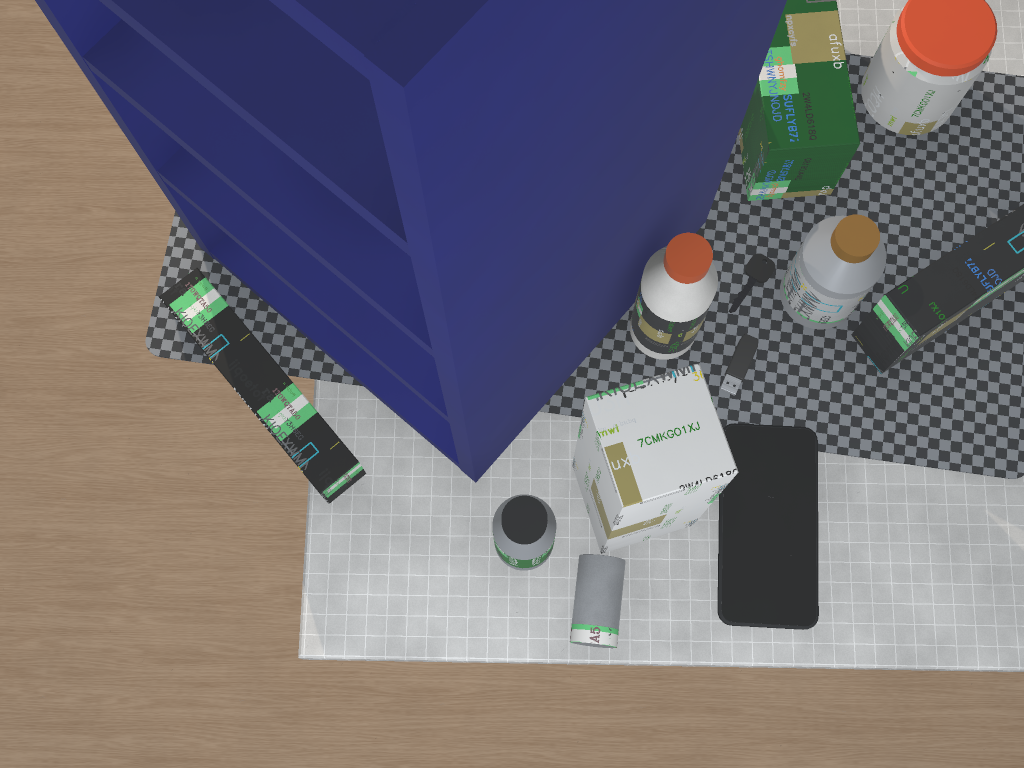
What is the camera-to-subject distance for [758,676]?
179.5 centimetres

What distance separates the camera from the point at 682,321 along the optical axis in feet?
2.845

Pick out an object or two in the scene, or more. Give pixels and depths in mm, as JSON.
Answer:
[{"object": "bottle", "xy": [524, 532], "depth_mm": 824}]

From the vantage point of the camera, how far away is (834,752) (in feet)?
5.801

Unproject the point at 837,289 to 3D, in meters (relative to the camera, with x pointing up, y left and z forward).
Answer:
(0.065, -0.224, 0.882)

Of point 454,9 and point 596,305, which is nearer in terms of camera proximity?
point 454,9

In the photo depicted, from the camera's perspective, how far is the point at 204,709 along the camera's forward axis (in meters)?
1.788

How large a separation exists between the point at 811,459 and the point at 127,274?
4.336 feet

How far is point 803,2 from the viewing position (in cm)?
93.2

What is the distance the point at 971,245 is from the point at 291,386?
1.577 ft

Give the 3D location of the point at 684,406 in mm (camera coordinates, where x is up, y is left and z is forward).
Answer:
(-13, -100, 742)

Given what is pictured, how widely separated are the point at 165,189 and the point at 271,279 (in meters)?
0.123

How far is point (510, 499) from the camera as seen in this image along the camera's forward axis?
857 mm

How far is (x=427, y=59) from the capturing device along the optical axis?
359 mm

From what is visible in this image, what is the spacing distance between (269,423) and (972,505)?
1.667 feet

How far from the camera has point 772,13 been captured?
0.678 metres

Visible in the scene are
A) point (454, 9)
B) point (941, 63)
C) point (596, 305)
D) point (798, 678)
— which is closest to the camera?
point (454, 9)

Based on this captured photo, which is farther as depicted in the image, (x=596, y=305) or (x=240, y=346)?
(x=240, y=346)
